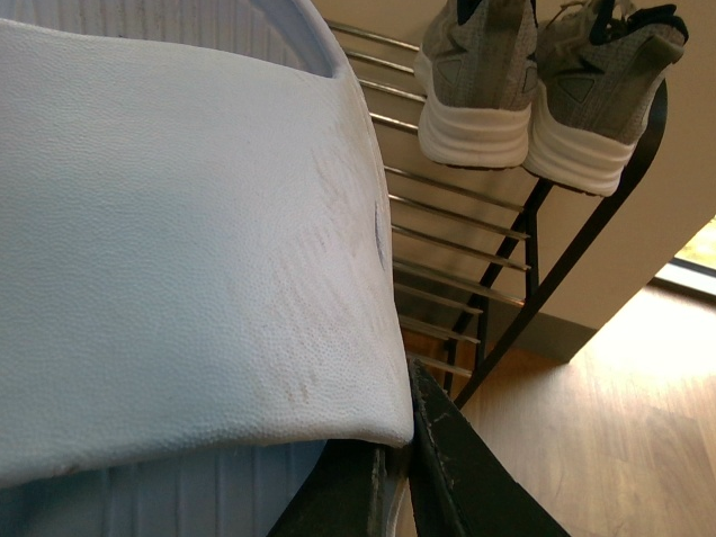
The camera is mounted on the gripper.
the point at (612, 430) depth from viewpoint ... 30 inches
the point at (309, 257) depth ... 3 inches
est. distance the point at (612, 430) to the pale blue slide slipper at (168, 245) ... 35 inches
